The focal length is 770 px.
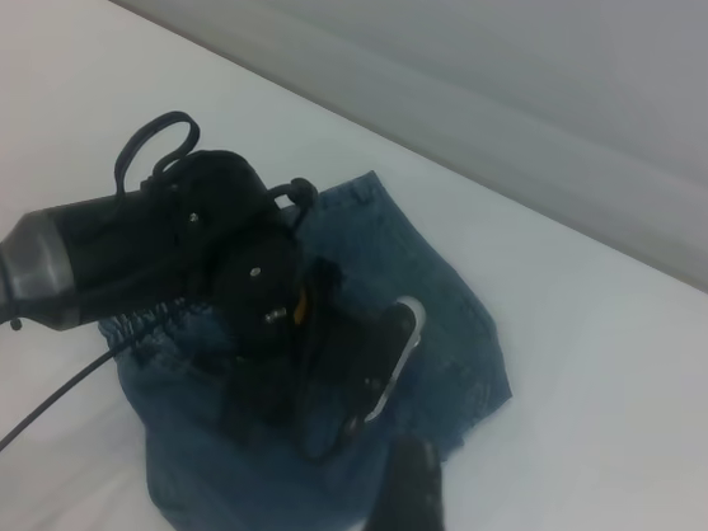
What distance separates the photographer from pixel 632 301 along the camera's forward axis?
66.7 centimetres

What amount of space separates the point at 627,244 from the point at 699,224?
62 millimetres

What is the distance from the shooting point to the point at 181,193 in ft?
1.431

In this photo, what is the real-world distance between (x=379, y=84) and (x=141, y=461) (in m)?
0.418

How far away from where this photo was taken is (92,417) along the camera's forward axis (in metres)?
0.627

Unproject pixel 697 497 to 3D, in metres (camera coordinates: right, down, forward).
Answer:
(0.261, 0.177, 0.593)

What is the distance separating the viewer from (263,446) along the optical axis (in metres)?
0.591

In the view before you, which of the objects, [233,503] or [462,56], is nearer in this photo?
[233,503]

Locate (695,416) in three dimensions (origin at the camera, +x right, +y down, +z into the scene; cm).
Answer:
(27.2, 12.0, 62.1)

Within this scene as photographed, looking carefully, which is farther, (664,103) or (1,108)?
(1,108)

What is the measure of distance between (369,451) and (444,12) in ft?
1.202

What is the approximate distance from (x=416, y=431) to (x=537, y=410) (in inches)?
4.07

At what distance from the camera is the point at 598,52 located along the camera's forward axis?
23.87 inches

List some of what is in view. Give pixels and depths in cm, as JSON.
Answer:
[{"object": "pants", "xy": [458, 310], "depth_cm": 65.9}]

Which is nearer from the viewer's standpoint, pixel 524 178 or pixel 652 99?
pixel 652 99

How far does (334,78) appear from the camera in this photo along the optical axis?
31.30 inches

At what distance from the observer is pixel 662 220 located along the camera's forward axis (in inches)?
27.81

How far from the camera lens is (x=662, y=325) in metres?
0.656
